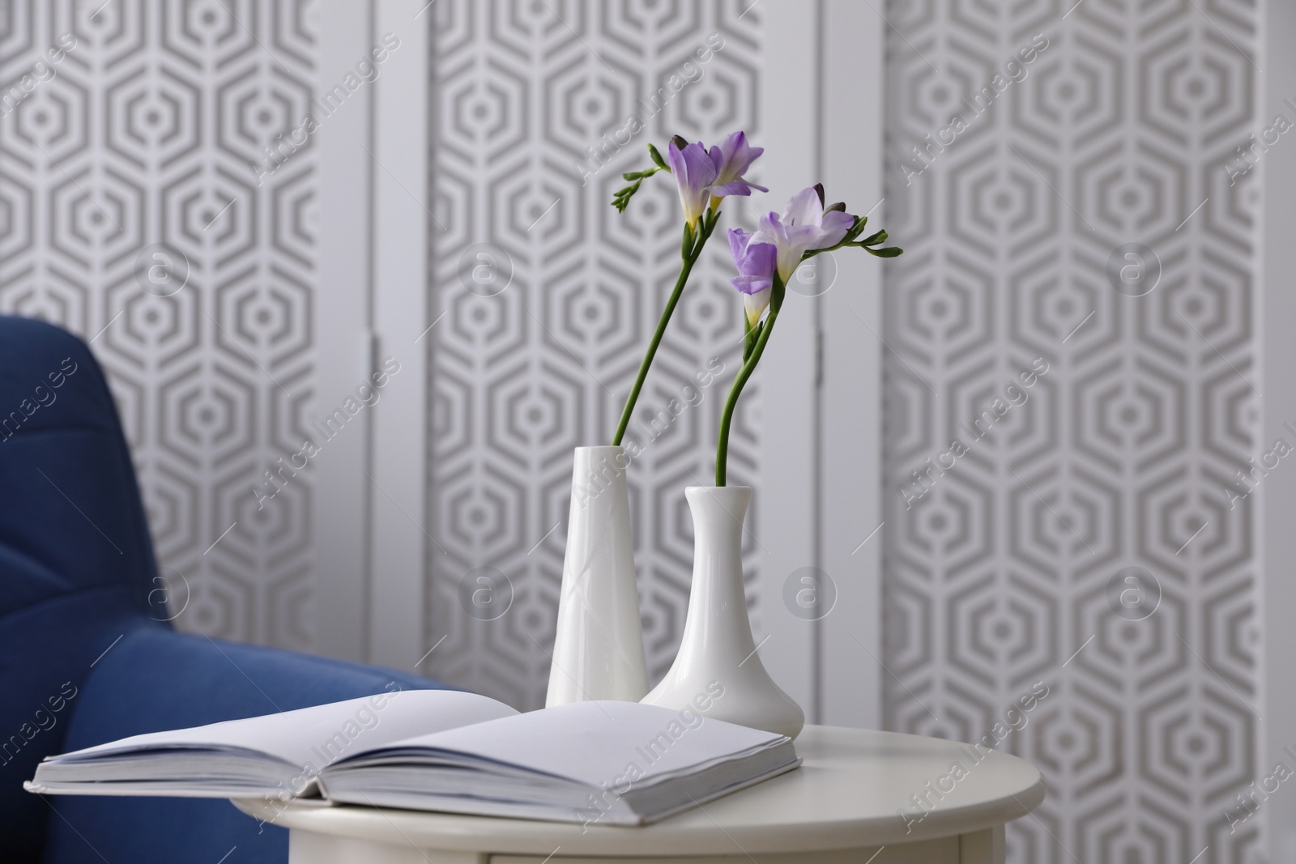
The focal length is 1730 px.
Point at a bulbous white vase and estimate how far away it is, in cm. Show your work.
Location: (723, 628)
Edge pixels: (708, 486), (734, 721)
Size in pixels = sqrt((734 - 708)^2 + (721 - 486)^2) = 236 px
True size ≈ 13.7 cm
Distance from the camera = focal length * true size / size in pixels = 1730 * 13.7 / 236 = 100.4 cm
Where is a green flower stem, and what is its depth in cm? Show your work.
Location: (664, 320)
Edge pixels: (612, 444), (713, 211)
Size in pixels = sqrt((713 - 612)^2 + (444 - 211)^2) = 254 px
True size ≈ 15.4 cm
Distance from the camera = focal length * true size / size in pixels = 1730 * 15.4 / 254 = 104.9 cm
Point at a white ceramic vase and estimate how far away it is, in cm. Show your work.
Location: (599, 589)
Edge pixels: (596, 699), (602, 447)
Size in pixels = sqrt((602 - 596)^2 + (699 - 447)^2) = 252 px
True size ≈ 15.1 cm
Distance from the camera = focal length * true size / size in pixels = 1730 * 15.1 / 252 = 103.7 cm
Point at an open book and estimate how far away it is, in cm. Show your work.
Location: (445, 758)
Edge pixels: (25, 784), (797, 758)
Size in pixels = sqrt((797 - 25)^2 + (784 - 758)^2) = 772 px
True size ≈ 38.6 cm
Distance from the camera = focal length * true size / size in pixels = 1730 * 38.6 / 772 = 86.5 cm
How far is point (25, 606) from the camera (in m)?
1.249
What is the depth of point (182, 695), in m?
1.202
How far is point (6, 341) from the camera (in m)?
1.309
